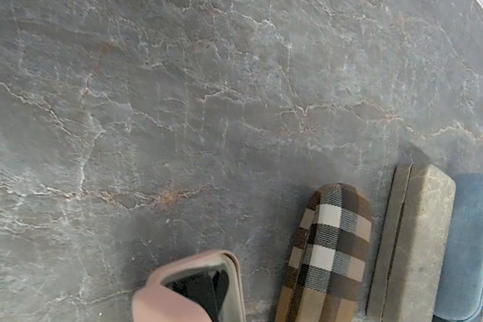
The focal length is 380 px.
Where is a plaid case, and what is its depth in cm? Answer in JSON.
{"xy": [329, 247], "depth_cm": 30.0}
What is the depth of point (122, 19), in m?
0.245
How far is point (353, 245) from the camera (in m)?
0.309
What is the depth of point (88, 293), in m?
0.241
